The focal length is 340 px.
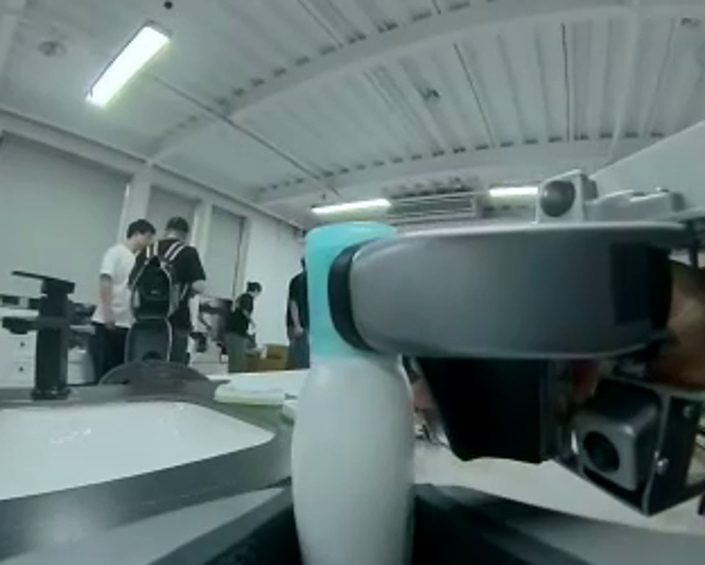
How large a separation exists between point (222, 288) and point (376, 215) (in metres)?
2.425

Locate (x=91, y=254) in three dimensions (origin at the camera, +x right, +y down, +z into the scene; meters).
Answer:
(-2.869, -0.379, 3.241)

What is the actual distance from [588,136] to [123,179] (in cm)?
491.1

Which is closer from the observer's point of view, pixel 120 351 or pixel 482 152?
pixel 120 351

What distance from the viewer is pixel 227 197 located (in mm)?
4620

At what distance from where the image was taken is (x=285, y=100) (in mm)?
2611

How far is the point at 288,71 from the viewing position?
8.115 ft

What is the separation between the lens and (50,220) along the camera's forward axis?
2.834 meters

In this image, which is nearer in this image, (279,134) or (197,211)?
(279,134)

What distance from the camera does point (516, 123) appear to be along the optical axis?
9.225ft

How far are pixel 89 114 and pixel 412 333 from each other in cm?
421.1

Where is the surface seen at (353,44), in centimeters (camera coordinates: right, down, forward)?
(1.0, -166.5, 216.2)

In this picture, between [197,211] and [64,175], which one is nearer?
[64,175]

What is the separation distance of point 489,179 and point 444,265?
13.924 ft

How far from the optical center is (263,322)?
4.968 metres

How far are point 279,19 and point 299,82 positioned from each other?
0.500m

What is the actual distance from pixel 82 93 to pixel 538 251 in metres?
3.936

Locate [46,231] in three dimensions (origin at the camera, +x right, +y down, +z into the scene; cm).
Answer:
(-311.0, -60.7, 280.0)

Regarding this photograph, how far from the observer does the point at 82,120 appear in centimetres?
287.4

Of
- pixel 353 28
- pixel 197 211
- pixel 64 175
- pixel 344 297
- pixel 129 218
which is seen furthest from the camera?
pixel 197 211

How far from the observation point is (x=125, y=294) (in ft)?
8.184

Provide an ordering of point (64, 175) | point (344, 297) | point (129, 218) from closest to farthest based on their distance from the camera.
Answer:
point (344, 297) < point (64, 175) < point (129, 218)

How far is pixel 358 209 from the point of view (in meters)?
4.689
